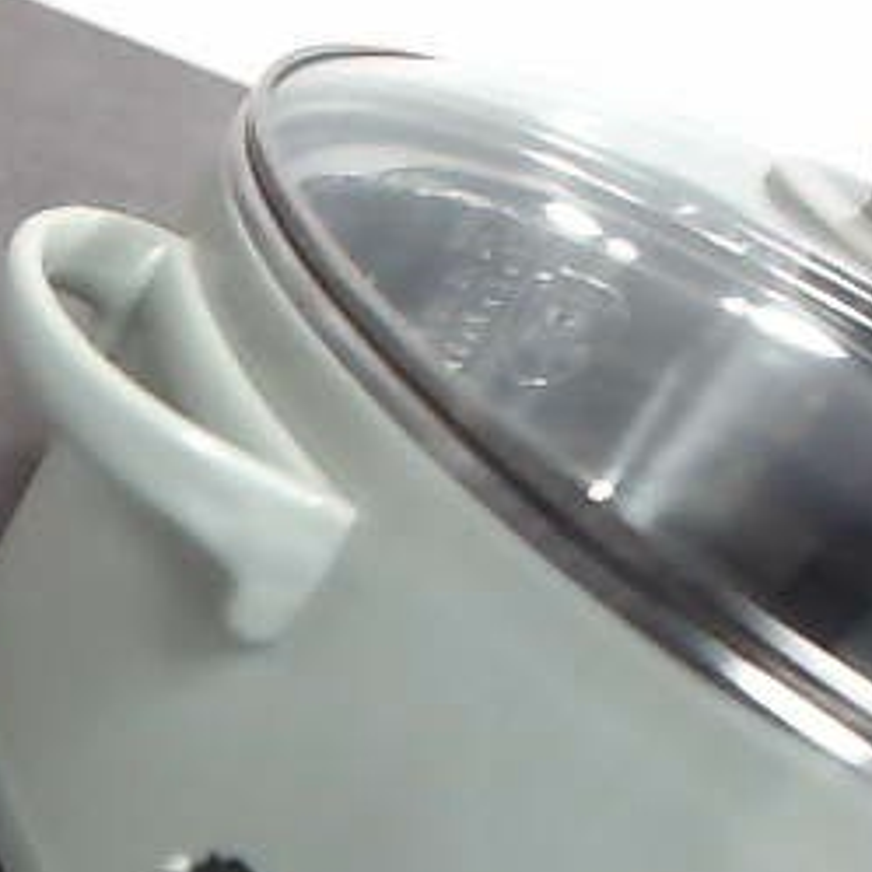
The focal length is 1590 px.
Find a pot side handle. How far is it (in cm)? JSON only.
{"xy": [271, 523], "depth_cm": 20.5}
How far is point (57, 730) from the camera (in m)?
0.257
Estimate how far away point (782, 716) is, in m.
0.184
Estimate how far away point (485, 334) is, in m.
0.353
